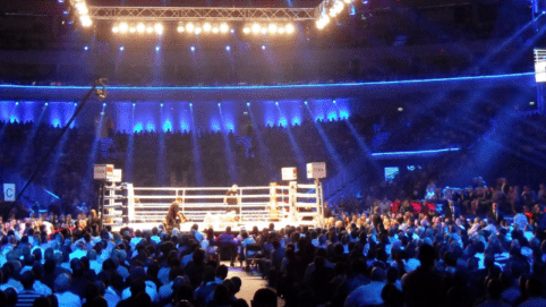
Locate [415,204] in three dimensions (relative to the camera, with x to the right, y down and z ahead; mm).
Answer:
(5039, 1790, 30821)

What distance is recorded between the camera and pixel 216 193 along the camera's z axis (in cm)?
4068

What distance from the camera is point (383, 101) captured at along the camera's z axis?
45.0m

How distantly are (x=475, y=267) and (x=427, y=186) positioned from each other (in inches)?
888

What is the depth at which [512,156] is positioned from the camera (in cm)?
3391

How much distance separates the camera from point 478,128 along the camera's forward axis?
131 feet

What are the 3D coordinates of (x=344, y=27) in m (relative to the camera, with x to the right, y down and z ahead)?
(3.72, -6.54, 43.83)

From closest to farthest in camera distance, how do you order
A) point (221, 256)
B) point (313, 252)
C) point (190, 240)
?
point (313, 252) → point (190, 240) → point (221, 256)

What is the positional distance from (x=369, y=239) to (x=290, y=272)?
218 centimetres

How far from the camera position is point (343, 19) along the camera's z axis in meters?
43.9

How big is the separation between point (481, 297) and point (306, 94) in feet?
103

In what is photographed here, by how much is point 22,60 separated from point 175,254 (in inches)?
1136

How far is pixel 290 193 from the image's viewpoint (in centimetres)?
3245

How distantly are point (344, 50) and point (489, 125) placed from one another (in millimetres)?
8200

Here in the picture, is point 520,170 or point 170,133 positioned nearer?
point 520,170

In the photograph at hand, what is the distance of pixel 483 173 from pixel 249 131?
1362 cm

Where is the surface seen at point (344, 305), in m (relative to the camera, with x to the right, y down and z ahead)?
(0.86, 1.84, 10.55)

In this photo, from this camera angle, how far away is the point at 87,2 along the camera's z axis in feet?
76.5

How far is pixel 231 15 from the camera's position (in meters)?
24.9

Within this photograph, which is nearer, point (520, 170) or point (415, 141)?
point (520, 170)

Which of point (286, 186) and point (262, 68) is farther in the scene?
point (262, 68)

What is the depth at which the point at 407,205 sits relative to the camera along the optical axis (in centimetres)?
3038

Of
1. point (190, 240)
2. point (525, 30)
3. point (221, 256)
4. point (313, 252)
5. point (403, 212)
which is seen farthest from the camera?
point (525, 30)
